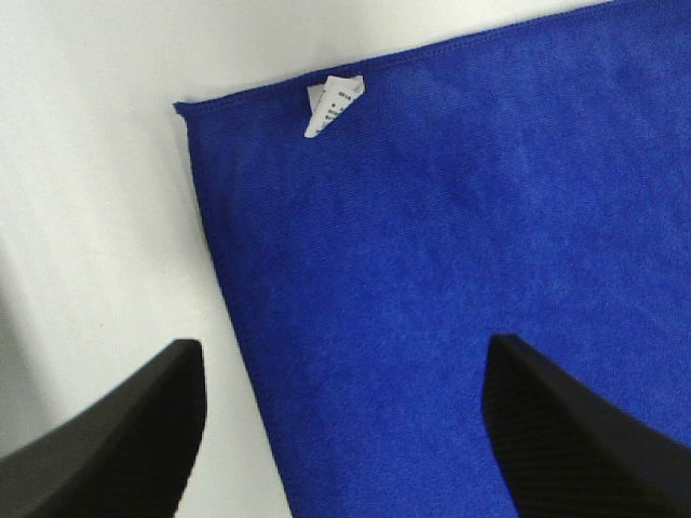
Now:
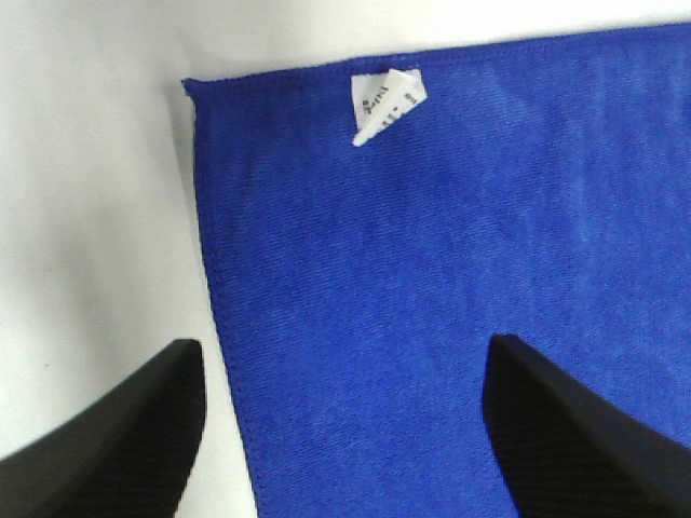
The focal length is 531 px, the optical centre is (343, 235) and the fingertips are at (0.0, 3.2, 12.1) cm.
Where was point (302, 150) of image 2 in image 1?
[274, 147]
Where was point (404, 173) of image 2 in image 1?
[359, 158]
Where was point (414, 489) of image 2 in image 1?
[407, 432]
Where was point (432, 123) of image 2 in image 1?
[377, 115]
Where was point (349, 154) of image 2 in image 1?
[313, 148]
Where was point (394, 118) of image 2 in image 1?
[335, 112]
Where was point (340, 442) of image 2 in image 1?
[334, 387]
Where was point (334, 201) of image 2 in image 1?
[304, 185]
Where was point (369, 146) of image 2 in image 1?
[328, 139]
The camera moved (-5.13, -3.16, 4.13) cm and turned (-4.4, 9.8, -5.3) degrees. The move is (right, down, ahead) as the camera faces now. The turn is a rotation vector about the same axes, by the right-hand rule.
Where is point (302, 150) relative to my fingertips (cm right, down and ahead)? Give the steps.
In image 1: (274, 147)
Lens distortion: small
Without the rotation = (274, 147) rotated by (4.4, -9.8, 5.3) degrees = (188, 90)
Shift in x = 188 − 302 = -114 px
Pixels from centre = 188 − 343 = -155 px
Depth = (focal length × move right − pixels from centre × move ahead) / shift = (531 × (-5.13) − (-155) × 4.13) / (-114) = (-2724.03 − (-640.15)) / (-114) = -2083.88 / (-114) = 18.3 cm
Right of the camera = (x − centre x) × depth / focal length = (302 − 343) × 18.3 / 531 = -1.4 cm
Down from the camera = (y − centre y) × depth / focal length = (150 − 235) × 18.3 / 531 = -2.9 cm
From the fingertips = (right, down, depth) − fingertips = (-1.4, -2.9, 18.3) − (0.0, 3.2, 12.1) = (-1.4, -6.1, 6.2) cm
Between the fingers? no
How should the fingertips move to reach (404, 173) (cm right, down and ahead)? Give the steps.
In image 1: (359, 158)
Lens distortion: small
Without the rotation = (359, 158) rotated by (4.4, -9.8, 5.3) degrees = (277, 113)
Shift in x = 277 − 404 = -127 px
Pixels from centre = 277 − 343 = -66 px
Depth = (focal length × move right − pixels from centre × move ahead) / shift = (531 × (-5.13) − (-66) × 4.13) / (-127) = (-2724.03 − (-272.58)) / (-127) = -2451.45 / (-127) = 19.3 cm
Right of the camera = (x − centre x) × depth / focal length = (404 − 343) × 19.3 / 531 = 2.2 cm
Down from the camera = (y − centre y) × depth / focal length = (173 − 235) × 19.3 / 531 = -2.3 cm
From the fingertips = (right, down, depth) − fingertips = (2.2, -2.3, 19.3) − (0.0, 3.2, 12.1) = (2.2, -5.5, 7.2) cm
Between the fingers? no
